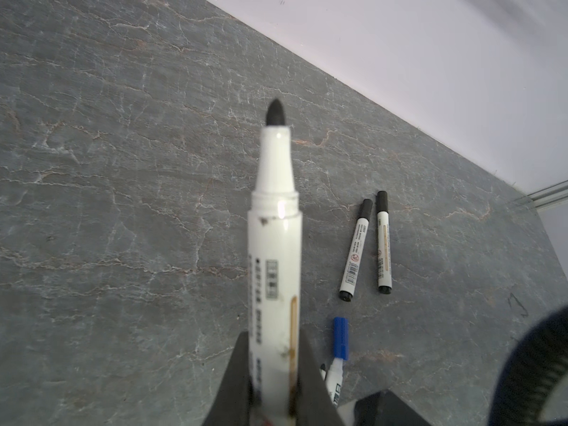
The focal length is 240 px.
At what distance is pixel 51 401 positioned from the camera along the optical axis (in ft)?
0.46

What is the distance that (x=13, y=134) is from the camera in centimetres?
17.9

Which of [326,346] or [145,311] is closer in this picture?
[145,311]

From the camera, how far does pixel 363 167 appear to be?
0.38 meters

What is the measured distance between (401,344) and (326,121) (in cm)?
29.6

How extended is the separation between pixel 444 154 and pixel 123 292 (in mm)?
593

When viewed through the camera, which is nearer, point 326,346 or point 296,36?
point 326,346

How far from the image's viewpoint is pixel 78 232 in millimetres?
176

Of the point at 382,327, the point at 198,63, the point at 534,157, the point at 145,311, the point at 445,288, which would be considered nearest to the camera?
the point at 145,311

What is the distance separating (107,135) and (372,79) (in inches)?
17.42

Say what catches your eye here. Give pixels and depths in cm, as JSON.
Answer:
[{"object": "pen", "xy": [275, 240], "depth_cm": 5.4}]

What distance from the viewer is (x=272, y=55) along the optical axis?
1.252 feet

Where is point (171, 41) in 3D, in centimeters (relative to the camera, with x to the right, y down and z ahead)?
(-14.6, -20.7, 29.6)

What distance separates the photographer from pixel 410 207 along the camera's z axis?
0.39 m

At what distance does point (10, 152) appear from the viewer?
0.17 meters

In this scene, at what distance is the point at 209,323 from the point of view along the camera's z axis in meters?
0.20

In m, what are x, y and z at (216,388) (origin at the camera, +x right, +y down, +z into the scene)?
(-0.053, 0.126, 0.183)

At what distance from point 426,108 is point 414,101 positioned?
31 millimetres
